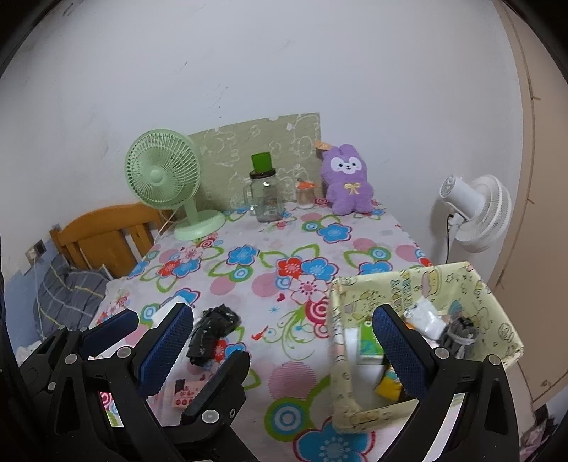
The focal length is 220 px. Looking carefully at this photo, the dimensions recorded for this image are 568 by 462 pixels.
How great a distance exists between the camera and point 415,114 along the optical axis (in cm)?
54.9

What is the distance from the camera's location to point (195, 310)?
35.4 cm

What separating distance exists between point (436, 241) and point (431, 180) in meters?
0.294

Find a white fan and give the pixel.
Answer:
[472, 212]

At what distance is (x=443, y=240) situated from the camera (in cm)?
79.8

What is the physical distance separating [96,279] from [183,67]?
0.970 meters

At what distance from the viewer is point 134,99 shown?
20.28 inches

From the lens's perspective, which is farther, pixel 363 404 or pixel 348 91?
pixel 348 91

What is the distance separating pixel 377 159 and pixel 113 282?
1.054 m

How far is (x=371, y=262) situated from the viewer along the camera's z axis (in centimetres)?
40.1

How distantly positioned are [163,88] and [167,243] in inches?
20.69

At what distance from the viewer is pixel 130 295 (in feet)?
1.329

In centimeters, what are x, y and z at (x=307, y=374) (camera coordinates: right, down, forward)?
(3.2, 16.3, 23.7)

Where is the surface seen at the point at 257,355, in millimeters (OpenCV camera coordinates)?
(-33, 153, 271)

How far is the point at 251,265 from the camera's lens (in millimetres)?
451

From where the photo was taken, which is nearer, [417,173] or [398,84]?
[398,84]

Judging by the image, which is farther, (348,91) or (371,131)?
(371,131)

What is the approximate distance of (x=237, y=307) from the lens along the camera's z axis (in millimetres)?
354
